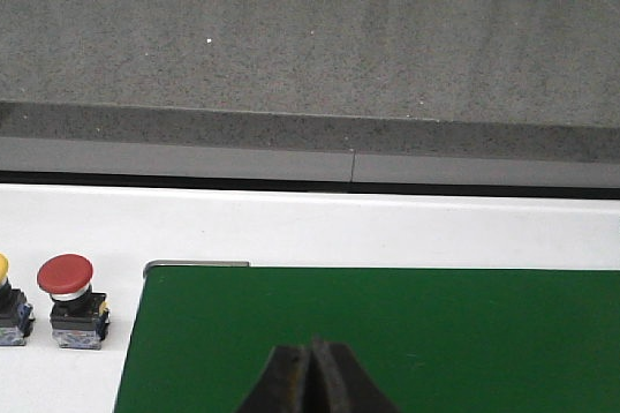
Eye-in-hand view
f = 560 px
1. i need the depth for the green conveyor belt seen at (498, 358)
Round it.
Close to 38 cm.
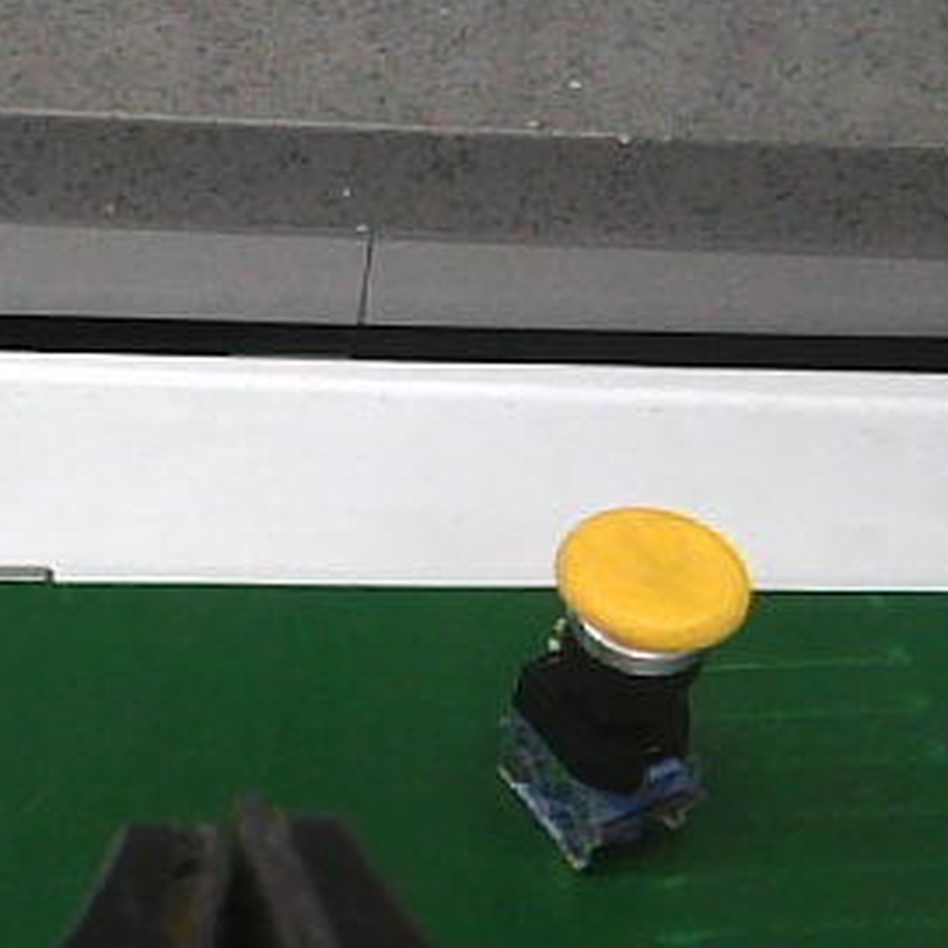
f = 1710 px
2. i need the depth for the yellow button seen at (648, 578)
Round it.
Close to 34 cm.
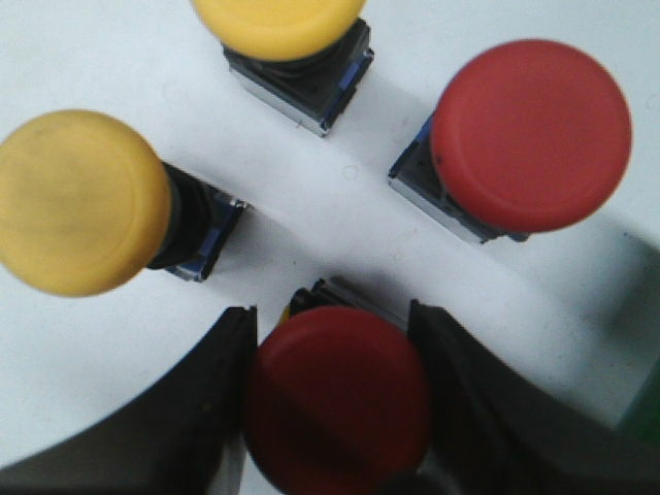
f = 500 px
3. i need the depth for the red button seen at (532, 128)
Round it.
Close to 10 cm.
